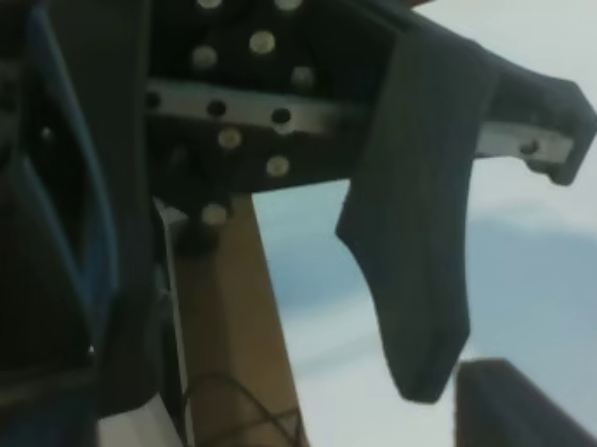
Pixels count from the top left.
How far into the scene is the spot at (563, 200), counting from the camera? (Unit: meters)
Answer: 0.56 metres
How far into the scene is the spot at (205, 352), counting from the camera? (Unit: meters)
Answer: 1.69 metres
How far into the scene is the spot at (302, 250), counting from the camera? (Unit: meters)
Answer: 0.57 metres
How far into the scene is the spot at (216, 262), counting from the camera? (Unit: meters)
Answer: 1.87 metres
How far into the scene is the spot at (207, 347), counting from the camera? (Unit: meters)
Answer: 1.70 metres
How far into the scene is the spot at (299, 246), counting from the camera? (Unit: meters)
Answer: 0.58 metres
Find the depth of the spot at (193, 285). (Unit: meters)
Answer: 1.83 metres
